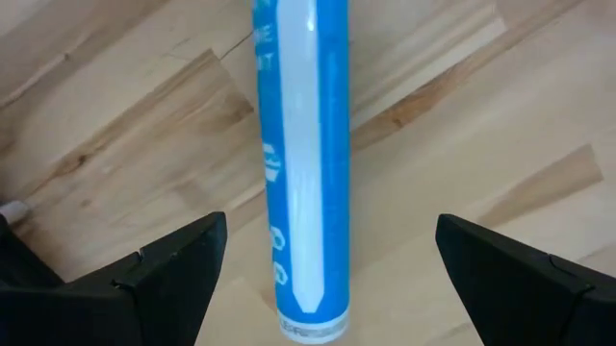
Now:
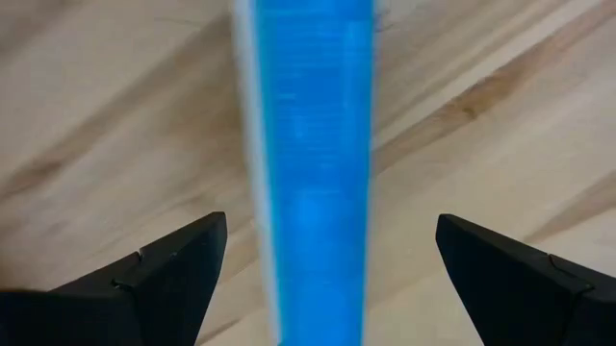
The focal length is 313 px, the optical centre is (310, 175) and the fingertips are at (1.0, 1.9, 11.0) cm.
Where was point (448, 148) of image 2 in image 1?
[381, 151]
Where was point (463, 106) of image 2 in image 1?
[391, 117]
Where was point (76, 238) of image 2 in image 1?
[96, 212]
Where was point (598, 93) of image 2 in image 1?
[506, 109]
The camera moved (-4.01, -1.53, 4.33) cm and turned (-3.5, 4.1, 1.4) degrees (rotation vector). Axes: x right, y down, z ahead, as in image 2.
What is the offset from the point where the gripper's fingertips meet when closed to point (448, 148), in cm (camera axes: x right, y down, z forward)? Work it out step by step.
In image 1: (381, 151)
Lens distortion: small
Corrected for the turn = (381, 151) rotated by (3.5, -4.1, -1.4) degrees = (357, 131)
Shift in x = 357 - 448 = -91 px
Pixels from centre = 357 - 310 = 47 px
Depth = (focal length * move right - pixels from centre * move ahead) / shift = (313 * (-4.01) - 47 * 4.33) / (-91) = (-1255.13 - 203.51) / (-91) = -1458.64 / (-91) = 16.0 cm
Right of the camera = (x - centre x) * depth / focal length = (448 - 310) * 16.0 / 313 = 7.1 cm
Down from the camera = (y - centre y) * depth / focal length = (148 - 175) * 16.0 / 313 = -1.4 cm
From the fingertips = (right, down, depth) - fingertips = (7.1, -1.4, 16.0) - (1.0, 1.9, 11.0) = (6.1, -3.3, 5.0) cm
Between the fingers? no
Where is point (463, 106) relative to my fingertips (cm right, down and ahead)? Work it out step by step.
In image 1: (391, 117)
Lens distortion: small
Corrected for the turn = (391, 117) rotated by (3.5, -4.1, -1.4) degrees = (367, 96)
Shift in x = 367 - 463 = -96 px
Pixels from centre = 367 - 310 = 57 px
Depth = (focal length * move right - pixels from centre * move ahead) / shift = (313 * (-4.01) - 57 * 4.33) / (-96) = (-1255.13 - 246.81) / (-96) = -1501.94 / (-96) = 15.6 cm
Right of the camera = (x - centre x) * depth / focal length = (463 - 310) * 15.6 / 313 = 7.6 cm
Down from the camera = (y - centre y) * depth / focal length = (106 - 175) * 15.6 / 313 = -3.4 cm
From the fingertips = (right, down, depth) - fingertips = (7.6, -3.4, 15.6) - (1.0, 1.9, 11.0) = (6.6, -5.3, 4.6) cm
Between the fingers? no
